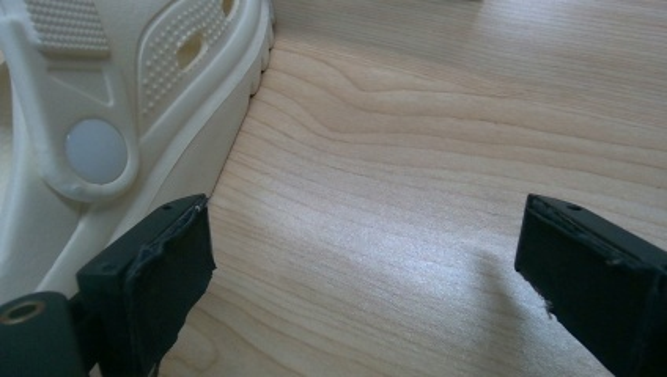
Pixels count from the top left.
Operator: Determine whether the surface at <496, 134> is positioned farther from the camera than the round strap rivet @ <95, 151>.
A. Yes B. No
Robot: A
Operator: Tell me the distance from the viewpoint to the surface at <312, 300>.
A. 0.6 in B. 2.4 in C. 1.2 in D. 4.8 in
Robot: D
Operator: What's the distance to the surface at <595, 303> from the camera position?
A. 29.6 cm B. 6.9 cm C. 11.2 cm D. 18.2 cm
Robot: B
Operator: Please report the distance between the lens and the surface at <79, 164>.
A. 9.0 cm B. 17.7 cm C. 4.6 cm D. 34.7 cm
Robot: A
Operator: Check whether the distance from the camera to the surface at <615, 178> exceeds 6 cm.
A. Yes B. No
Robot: A
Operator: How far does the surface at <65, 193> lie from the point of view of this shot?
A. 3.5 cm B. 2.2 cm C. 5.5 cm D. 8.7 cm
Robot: D
